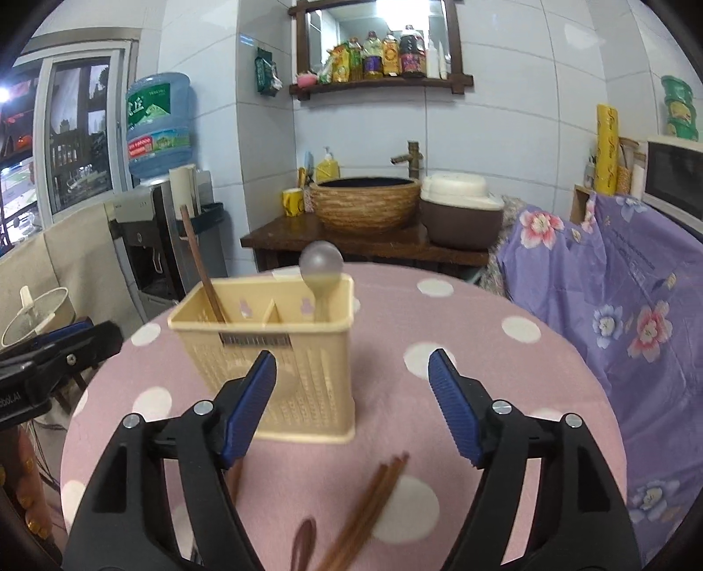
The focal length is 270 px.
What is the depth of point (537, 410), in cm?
24.2
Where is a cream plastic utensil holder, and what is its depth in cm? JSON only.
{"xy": [269, 312], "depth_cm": 23.5}
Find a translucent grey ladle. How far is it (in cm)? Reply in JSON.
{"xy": [320, 264], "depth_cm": 22.6}
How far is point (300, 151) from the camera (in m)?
1.151
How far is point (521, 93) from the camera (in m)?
0.745
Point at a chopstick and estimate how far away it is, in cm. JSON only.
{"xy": [211, 292], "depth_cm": 22.6}
